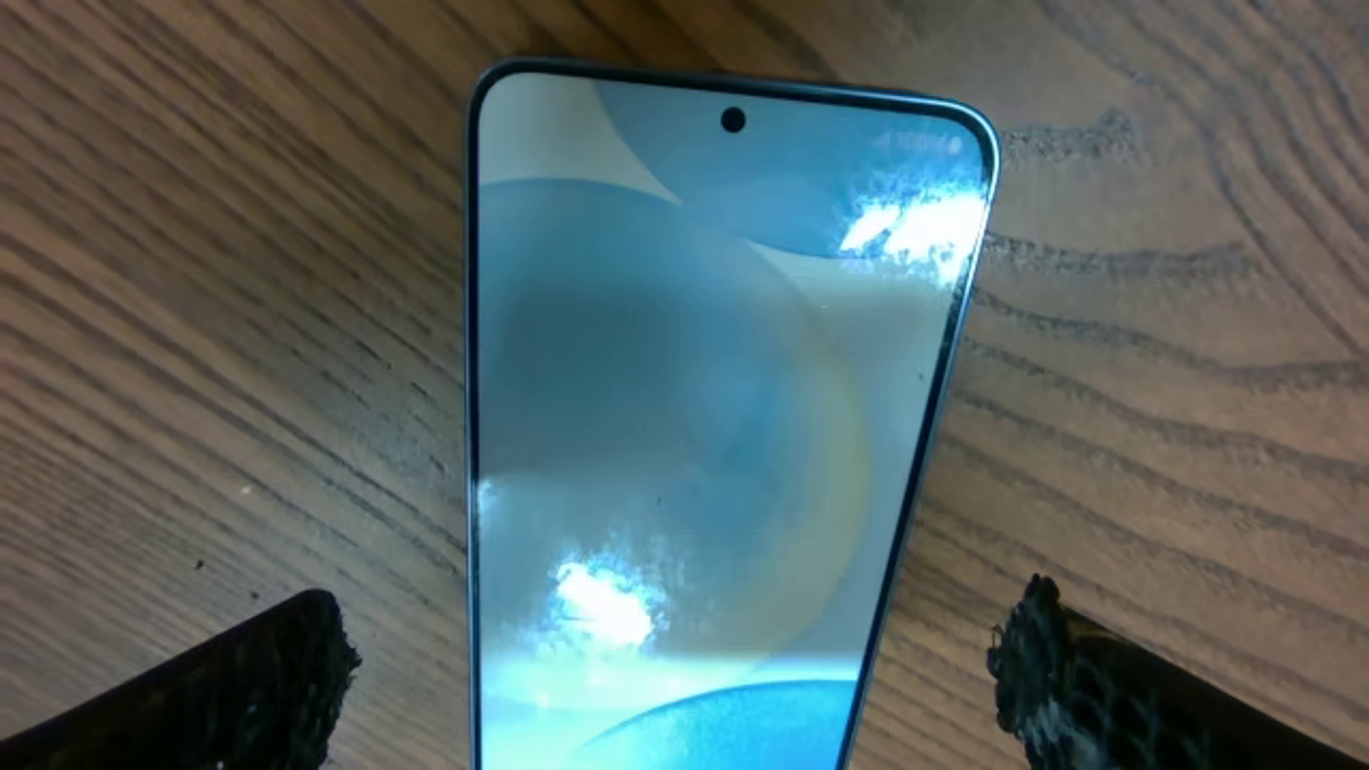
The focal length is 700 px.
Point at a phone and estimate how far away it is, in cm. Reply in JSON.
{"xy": [674, 674], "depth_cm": 13.0}
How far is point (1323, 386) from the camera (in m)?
0.12
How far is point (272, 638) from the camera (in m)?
0.08
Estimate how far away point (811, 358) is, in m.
0.11
